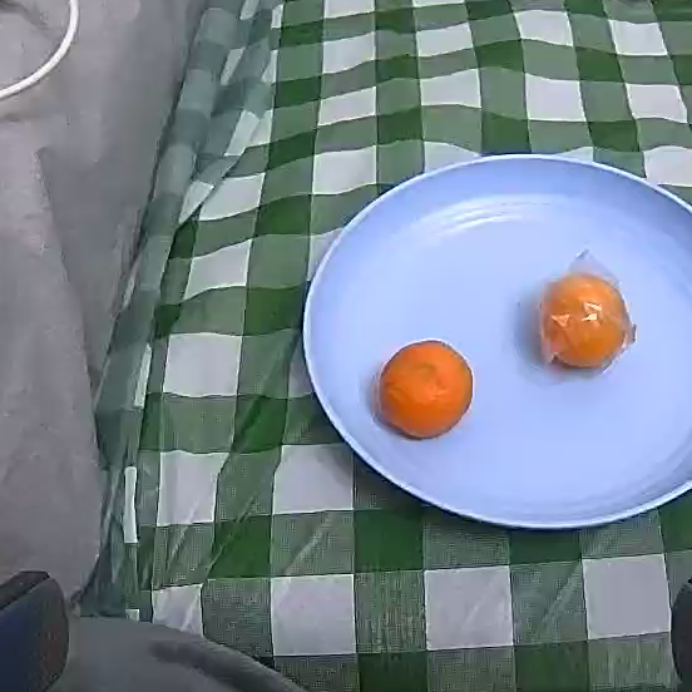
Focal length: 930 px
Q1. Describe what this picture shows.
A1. Two orange fruits, one of them wrapped in clear plastic, sit on a pale blue plate on a green and white checkered cloth.

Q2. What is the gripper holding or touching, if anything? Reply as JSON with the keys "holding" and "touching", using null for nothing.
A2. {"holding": null, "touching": null}

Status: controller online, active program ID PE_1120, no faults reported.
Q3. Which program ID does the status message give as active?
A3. The active program ID is PE_1120.

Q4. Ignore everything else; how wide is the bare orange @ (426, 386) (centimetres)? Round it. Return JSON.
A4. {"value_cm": 4}

